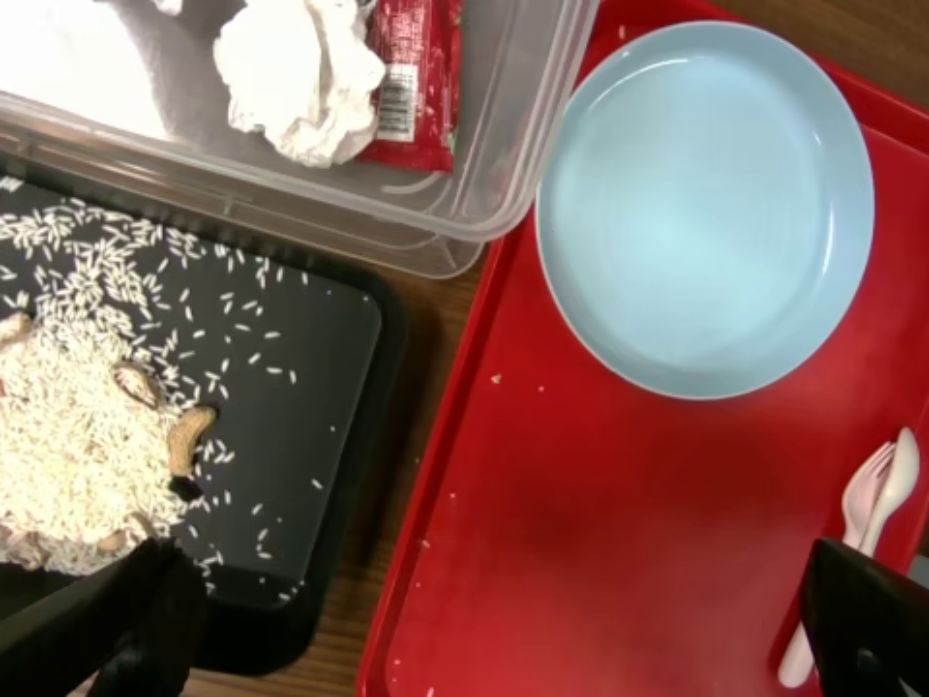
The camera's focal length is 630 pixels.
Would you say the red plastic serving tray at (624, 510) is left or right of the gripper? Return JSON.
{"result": "right"}
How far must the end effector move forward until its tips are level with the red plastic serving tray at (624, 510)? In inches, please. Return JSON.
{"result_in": 7.9}
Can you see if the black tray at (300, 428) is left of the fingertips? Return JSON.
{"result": true}
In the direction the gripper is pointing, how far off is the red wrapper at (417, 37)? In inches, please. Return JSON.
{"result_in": 9.3}
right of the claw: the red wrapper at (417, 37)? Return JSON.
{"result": false}
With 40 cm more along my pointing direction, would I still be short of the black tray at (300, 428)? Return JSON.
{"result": false}
